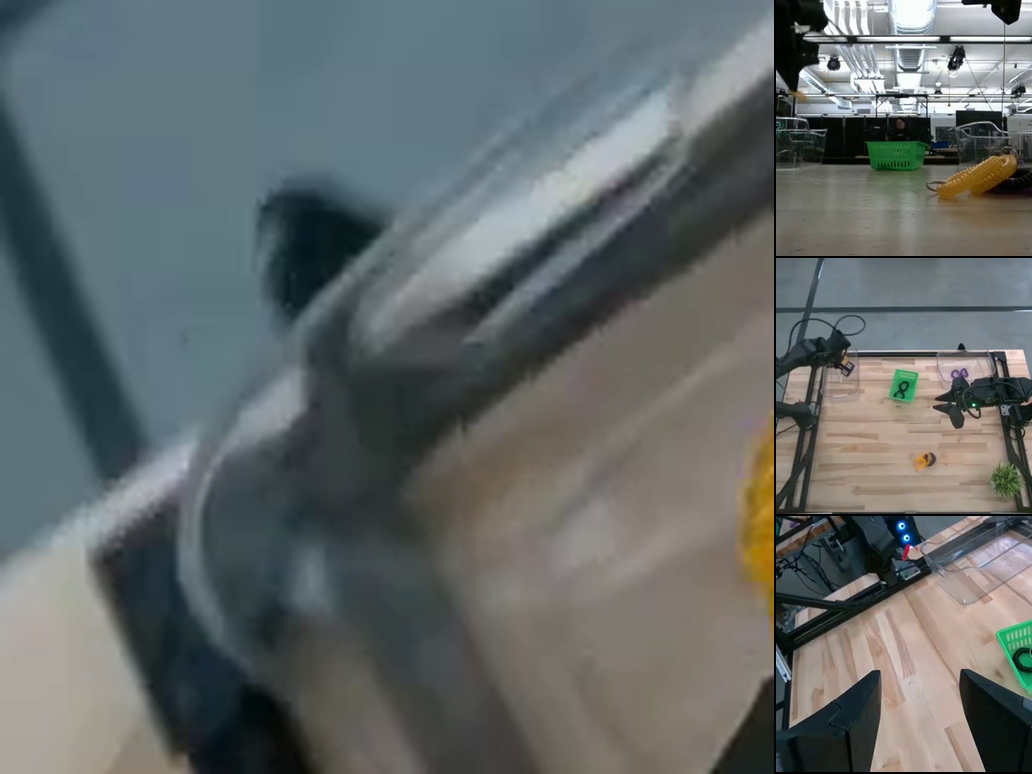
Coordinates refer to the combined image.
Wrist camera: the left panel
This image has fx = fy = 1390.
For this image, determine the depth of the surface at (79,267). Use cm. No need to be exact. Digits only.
170
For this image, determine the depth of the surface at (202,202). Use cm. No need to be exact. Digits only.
162
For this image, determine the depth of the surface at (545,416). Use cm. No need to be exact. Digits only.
35
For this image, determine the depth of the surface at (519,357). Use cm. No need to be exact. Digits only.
35
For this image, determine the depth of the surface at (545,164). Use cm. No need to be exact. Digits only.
35
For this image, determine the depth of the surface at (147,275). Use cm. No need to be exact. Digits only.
164
